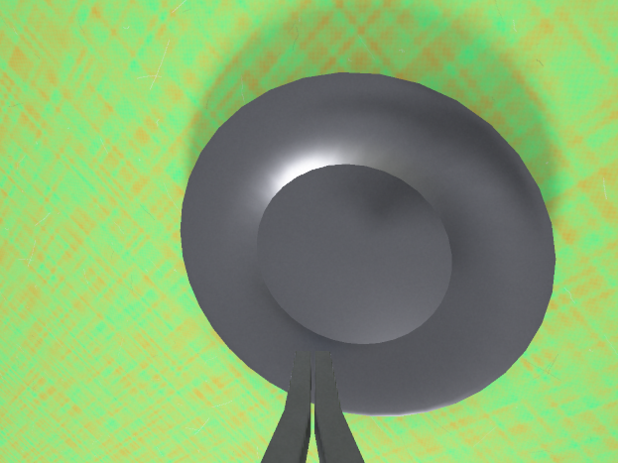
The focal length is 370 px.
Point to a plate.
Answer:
[369,241]

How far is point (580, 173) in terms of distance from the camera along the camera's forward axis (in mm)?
141

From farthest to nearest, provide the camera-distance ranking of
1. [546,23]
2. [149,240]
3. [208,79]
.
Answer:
[149,240] → [208,79] → [546,23]

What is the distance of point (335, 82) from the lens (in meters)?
0.140

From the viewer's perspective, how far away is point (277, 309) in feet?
0.653

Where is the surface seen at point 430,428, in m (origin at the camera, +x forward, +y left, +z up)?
(0.205, -0.067, -0.109)

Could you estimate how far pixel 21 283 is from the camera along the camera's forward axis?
0.856 feet

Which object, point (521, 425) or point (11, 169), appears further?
point (11, 169)

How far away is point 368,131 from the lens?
14.7 centimetres

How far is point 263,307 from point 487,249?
11.3cm

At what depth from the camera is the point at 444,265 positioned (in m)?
0.165

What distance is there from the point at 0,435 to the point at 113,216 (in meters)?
0.299

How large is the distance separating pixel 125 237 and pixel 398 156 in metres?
0.162

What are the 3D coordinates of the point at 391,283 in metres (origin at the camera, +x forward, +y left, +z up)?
(0.175, -0.039, -0.024)

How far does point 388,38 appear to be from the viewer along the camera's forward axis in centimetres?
14.3

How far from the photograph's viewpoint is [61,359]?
279 mm

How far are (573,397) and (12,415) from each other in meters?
0.426
